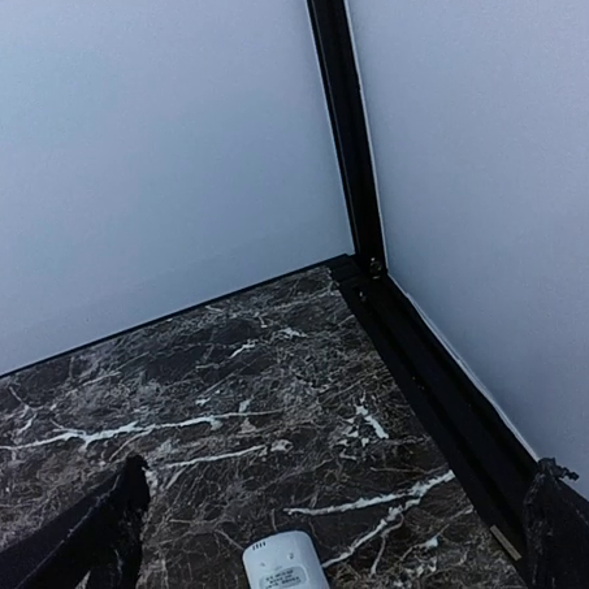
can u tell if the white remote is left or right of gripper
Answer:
left
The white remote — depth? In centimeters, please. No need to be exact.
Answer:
23
